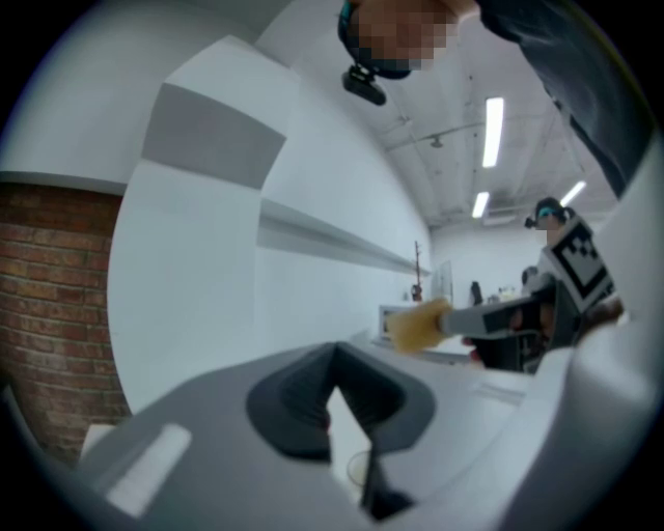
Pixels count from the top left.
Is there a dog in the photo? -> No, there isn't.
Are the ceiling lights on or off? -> They are on.
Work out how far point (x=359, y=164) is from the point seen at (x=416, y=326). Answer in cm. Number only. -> 137.2
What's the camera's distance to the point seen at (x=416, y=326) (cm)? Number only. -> 15.4
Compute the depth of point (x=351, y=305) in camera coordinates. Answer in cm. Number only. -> 114.8
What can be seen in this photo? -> There is a dark gripper, a yellowish block-like piece on a grey arm, people wearing head-mounted gear, a black-and-white square marker, white walls and a brick wall.
